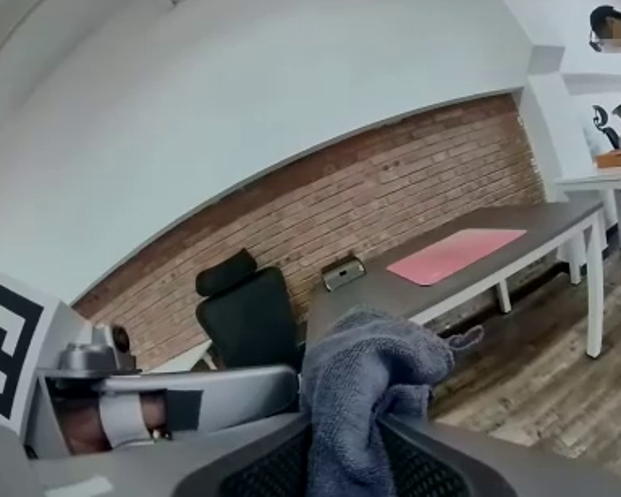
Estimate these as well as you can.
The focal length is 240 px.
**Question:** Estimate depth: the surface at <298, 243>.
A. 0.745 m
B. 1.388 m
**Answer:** B

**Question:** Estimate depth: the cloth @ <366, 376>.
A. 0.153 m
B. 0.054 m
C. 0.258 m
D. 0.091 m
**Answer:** D

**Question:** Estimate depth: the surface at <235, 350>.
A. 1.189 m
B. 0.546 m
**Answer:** A

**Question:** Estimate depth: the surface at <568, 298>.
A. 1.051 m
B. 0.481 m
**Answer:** A

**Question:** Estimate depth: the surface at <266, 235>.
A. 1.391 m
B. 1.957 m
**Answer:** A

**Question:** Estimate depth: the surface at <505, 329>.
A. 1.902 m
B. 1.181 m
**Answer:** B

